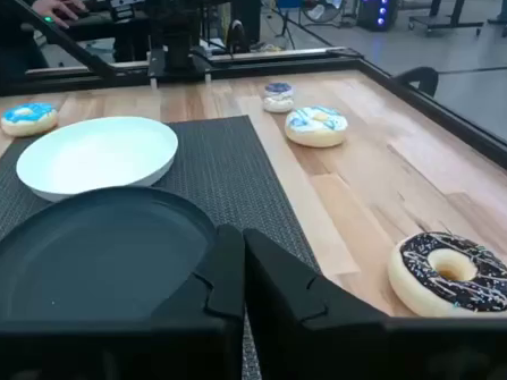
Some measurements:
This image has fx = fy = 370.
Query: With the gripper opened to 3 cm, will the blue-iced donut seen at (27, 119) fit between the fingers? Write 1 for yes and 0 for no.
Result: 0
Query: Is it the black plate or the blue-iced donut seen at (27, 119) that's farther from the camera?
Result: blue-iced donut
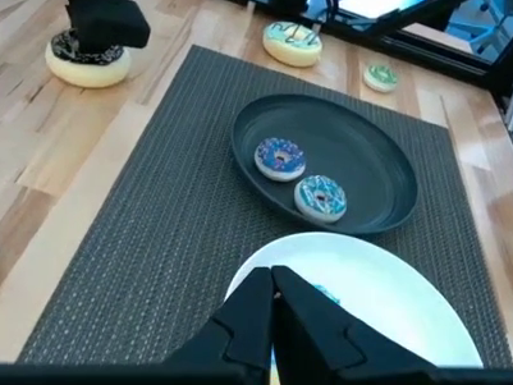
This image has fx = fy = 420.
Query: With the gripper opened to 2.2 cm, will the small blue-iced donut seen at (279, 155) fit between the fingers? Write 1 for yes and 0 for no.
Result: 0
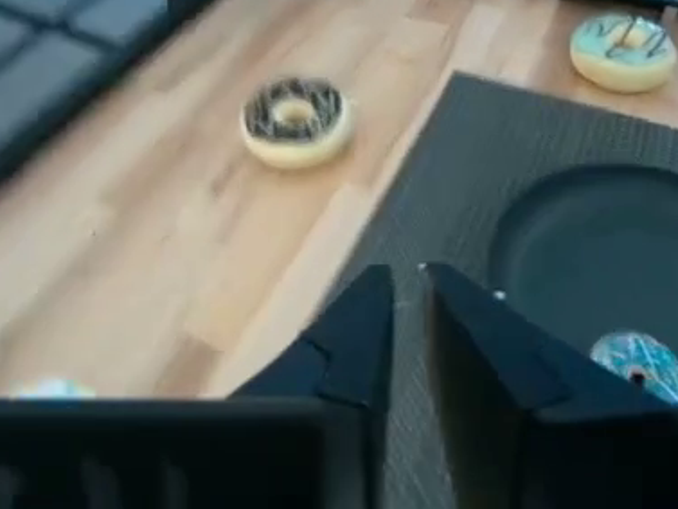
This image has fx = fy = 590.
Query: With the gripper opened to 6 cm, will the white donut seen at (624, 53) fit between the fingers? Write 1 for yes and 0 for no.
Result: 0
